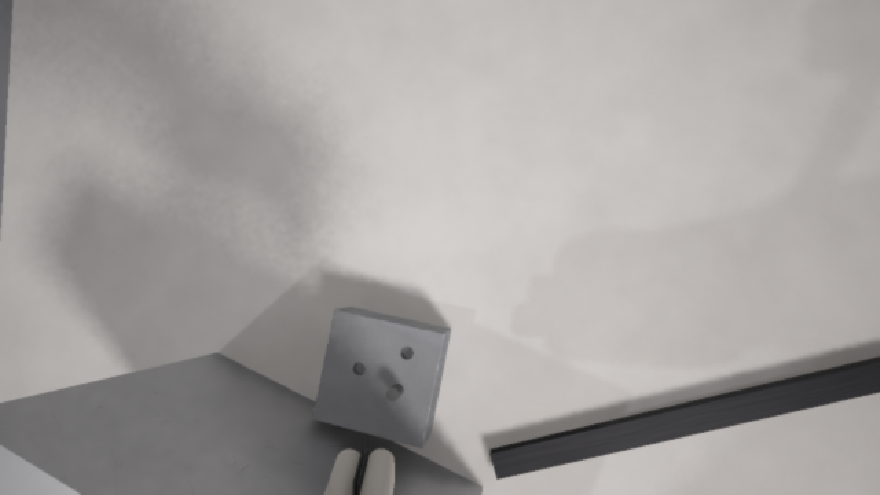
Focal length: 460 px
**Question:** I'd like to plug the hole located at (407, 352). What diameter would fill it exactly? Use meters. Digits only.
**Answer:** 0.007

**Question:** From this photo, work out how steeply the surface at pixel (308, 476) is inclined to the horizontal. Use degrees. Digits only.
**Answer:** 90

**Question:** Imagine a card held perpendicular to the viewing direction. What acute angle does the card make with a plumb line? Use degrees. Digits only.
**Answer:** 80

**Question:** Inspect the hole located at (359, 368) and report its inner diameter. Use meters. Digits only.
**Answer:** 0.007

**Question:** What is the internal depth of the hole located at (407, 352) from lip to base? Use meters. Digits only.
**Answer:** 0.005

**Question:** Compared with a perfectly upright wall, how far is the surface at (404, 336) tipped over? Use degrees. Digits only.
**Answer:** 90

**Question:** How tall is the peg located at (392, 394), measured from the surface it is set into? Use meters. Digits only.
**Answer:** 0.010

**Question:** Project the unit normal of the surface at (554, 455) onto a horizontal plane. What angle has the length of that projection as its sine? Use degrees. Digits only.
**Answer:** 0

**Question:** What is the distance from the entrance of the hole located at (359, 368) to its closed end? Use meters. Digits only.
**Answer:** 0.005

